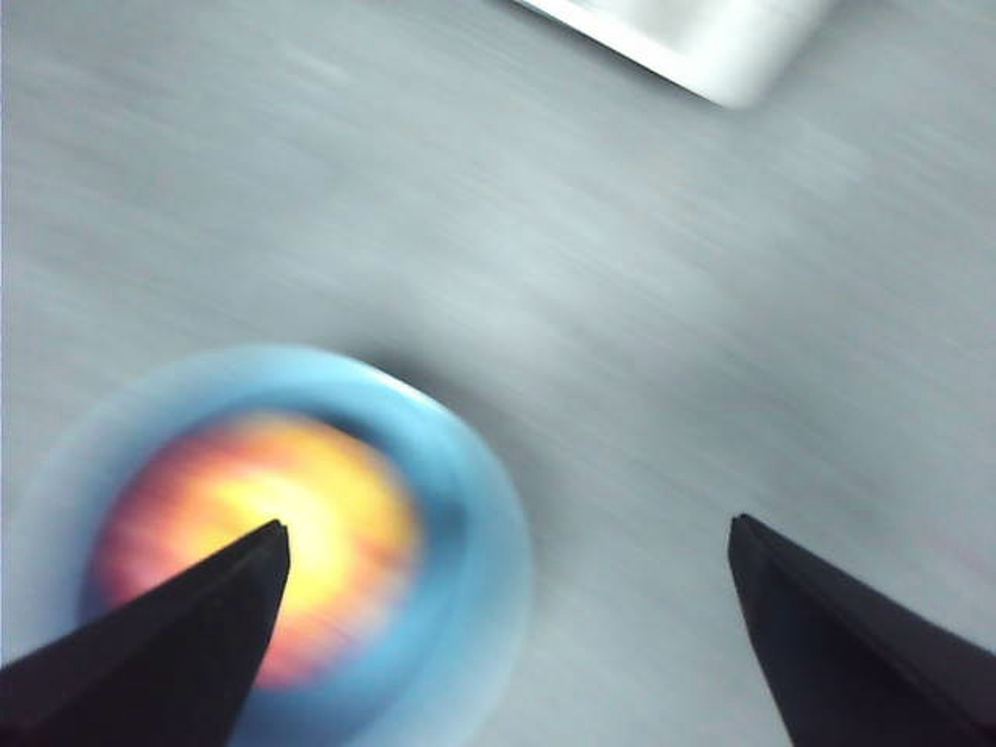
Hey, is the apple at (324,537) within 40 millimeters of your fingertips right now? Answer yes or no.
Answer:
no
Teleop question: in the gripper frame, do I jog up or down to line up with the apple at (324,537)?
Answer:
down
